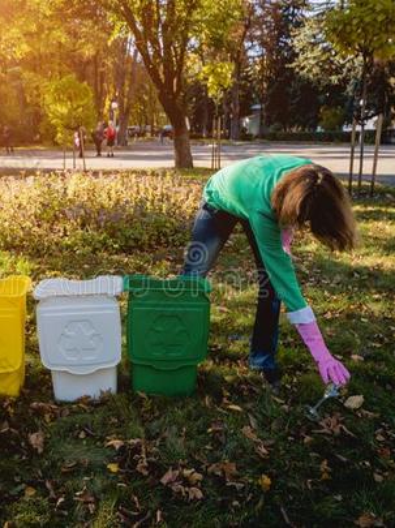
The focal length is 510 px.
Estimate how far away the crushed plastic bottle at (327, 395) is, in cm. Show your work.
Opposite edges: (336, 385), (309, 418)
Real size: about 26.8 cm
Size in the image = sqrt((336 - 309)^2 + (418 - 385)^2) = 43 px
Distance from the camera = focal length * real size / size in the image = 510 * 26.8 / 43 = 317.9 cm
